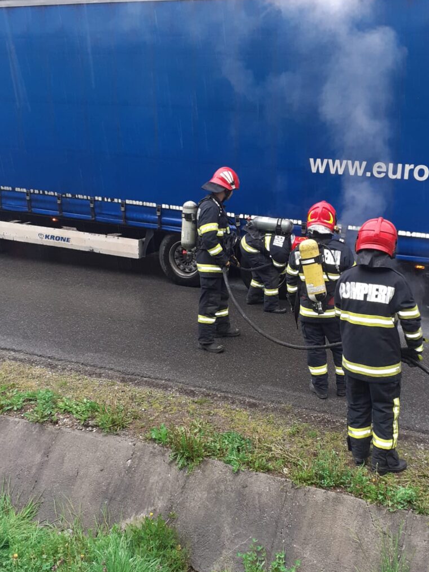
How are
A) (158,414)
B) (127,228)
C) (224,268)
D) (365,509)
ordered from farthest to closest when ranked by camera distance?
(127,228) > (224,268) > (158,414) > (365,509)

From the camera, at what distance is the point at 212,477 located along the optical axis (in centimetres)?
459

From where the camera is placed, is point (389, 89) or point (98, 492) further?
point (389, 89)

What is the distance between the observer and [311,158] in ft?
25.9

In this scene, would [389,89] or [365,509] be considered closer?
[365,509]

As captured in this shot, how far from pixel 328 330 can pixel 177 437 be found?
1.77m

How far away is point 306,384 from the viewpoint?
6205mm

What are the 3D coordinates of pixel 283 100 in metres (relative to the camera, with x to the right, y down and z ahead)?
(0.81, -2.16, 7.90)

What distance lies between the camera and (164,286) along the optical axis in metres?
9.50

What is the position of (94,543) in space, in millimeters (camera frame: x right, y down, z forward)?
(-764, 1633, 4181)

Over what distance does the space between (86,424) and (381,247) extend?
105 inches

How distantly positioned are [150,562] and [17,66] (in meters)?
7.96

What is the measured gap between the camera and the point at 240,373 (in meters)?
6.48

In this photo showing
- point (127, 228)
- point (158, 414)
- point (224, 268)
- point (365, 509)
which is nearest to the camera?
point (365, 509)

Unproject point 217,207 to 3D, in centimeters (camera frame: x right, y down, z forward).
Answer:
(3, -80, 687)

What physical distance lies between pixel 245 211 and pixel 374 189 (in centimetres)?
171

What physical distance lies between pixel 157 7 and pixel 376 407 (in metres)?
6.18

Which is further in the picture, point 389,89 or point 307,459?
point 389,89

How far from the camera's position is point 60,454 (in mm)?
5043

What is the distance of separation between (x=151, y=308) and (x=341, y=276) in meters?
4.37

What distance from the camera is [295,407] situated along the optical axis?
564cm

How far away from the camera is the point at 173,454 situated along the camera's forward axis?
476 cm

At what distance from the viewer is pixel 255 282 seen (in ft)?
28.1
